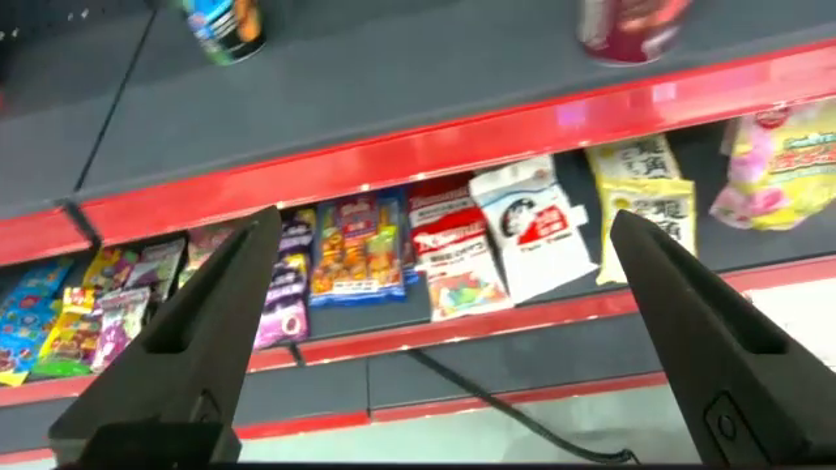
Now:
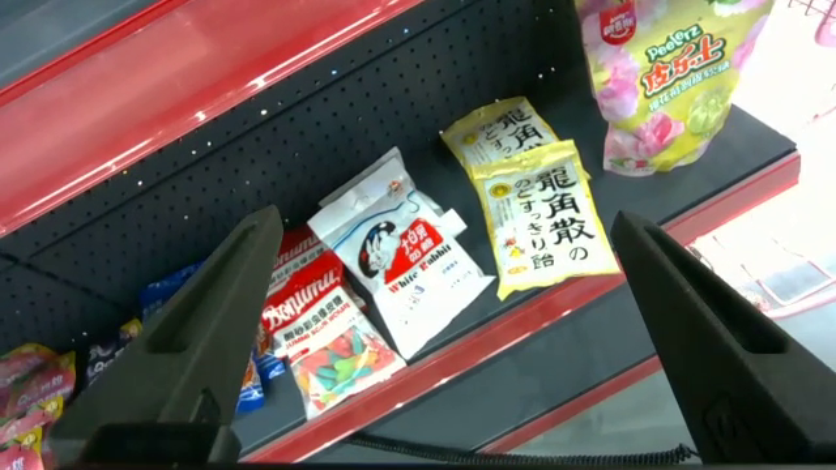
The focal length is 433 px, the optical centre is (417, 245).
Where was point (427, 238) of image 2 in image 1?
[557, 222]
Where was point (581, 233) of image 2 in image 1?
hidden
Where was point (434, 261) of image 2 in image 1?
[557, 240]
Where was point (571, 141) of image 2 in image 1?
[691, 183]
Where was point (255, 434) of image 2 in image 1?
[389, 319]
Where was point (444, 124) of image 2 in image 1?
hidden
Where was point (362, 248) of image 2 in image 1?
[504, 213]
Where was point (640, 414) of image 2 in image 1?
[650, 410]
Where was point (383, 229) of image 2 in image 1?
[525, 204]
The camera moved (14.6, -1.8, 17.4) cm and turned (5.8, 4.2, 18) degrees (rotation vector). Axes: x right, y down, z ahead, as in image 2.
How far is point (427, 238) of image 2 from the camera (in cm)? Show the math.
Match in image 1: (557, 222)
Lens distortion: small
Without the rotation = (557, 222) rotated by (-5.8, -4.2, -18) degrees = (516, 229)
Parallax in x = 516 - 427 = 89 px
Pixels from centre = 516 - 417 = 99 px
Depth = (focal length · move right - pixels from centre · move ahead) / parallax = (433 · 14.6 - 99 · 17.4) / 89 = (6321.8 - 1722.6) / 89 = 4599.2 / 89 = 51.7 cm
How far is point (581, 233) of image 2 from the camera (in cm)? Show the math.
Match in image 1: hidden, so can't triangulate
Depth ≈ 48.4 cm
